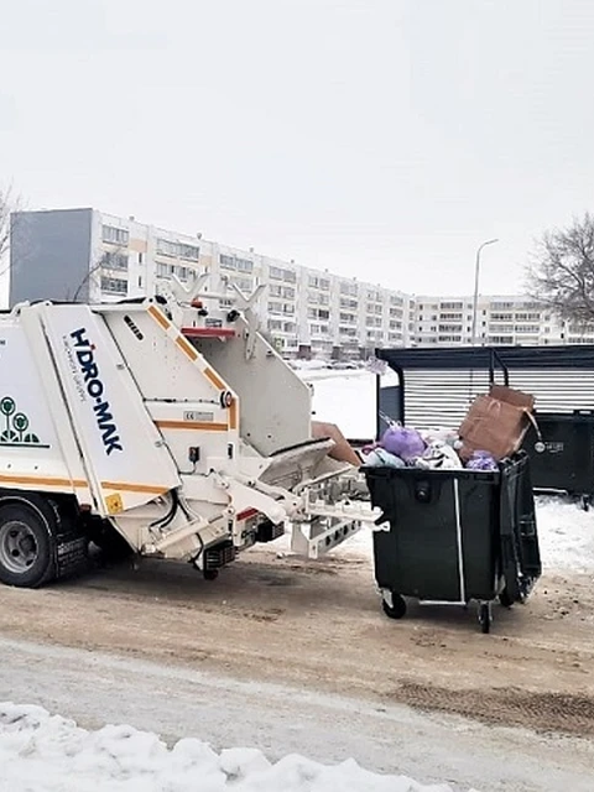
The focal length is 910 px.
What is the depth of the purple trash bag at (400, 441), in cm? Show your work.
Endpoints: (384, 431), (424, 453)
True size ≈ 35.6 cm
Size in the image = √((424 - 384)² + (453 - 431)²) = 46 px
Distance from the camera = focal length × true size / size in the image = 910 × 35.6 / 46 = 704.3 cm
